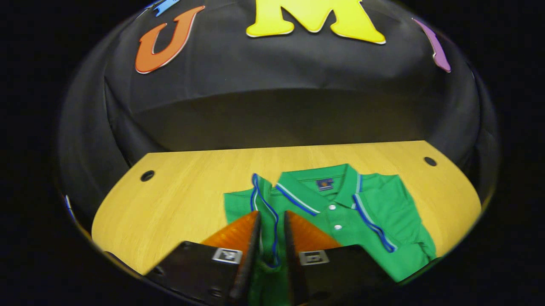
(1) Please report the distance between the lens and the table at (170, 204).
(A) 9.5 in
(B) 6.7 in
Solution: A
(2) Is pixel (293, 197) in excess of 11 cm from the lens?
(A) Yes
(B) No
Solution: A
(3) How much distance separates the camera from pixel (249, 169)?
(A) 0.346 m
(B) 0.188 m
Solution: A
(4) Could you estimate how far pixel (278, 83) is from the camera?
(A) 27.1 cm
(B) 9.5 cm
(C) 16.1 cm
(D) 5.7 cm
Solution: A
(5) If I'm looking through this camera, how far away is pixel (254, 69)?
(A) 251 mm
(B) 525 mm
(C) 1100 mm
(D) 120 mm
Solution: A
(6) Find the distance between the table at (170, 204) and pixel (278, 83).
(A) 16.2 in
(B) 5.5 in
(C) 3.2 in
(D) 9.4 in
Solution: A
